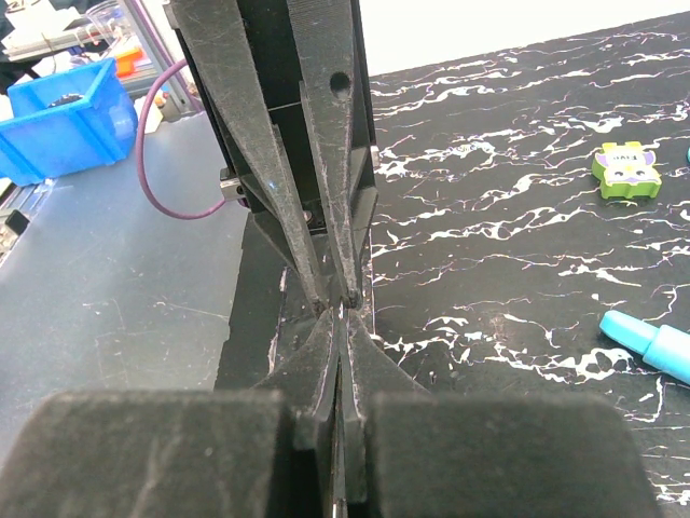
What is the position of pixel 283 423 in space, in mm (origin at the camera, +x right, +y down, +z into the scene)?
(-6, 15, 39)

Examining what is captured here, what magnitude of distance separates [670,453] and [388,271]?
0.855 feet

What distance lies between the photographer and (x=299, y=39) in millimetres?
146

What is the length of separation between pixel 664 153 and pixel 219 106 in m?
0.499

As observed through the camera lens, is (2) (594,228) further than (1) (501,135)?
No

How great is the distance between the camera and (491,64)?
2.116ft

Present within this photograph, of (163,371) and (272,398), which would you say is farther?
(163,371)

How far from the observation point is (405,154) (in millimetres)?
549

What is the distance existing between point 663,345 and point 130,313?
50.4 centimetres

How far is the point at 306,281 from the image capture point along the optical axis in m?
0.148

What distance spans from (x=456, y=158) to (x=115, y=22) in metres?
0.967

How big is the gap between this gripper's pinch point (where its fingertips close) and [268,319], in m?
0.291

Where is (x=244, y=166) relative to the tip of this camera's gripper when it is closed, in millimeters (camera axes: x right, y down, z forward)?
(-45, -64, 43)

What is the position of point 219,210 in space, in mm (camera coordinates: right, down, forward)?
(-168, -69, 561)

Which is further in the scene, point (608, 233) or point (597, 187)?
point (597, 187)

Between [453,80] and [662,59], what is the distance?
0.892 feet

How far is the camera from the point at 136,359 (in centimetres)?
43.3

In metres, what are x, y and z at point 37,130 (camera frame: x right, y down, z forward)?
(-0.482, -0.208, 0.653)

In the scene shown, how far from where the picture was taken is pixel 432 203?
0.482 metres

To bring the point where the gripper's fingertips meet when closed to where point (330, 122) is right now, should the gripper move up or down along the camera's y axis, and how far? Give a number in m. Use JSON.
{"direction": "up", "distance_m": 0.070}

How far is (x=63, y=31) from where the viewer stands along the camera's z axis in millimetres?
1090

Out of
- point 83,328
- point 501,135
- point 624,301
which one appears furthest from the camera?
point 501,135

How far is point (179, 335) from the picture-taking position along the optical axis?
0.441m

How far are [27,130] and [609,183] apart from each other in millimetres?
806

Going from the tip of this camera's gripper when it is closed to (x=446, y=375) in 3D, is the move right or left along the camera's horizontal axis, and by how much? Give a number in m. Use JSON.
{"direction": "right", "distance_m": 0.086}

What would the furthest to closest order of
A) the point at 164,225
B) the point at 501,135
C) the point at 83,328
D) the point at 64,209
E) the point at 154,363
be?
the point at 64,209 > the point at 164,225 > the point at 501,135 > the point at 83,328 > the point at 154,363

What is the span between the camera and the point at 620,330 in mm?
321
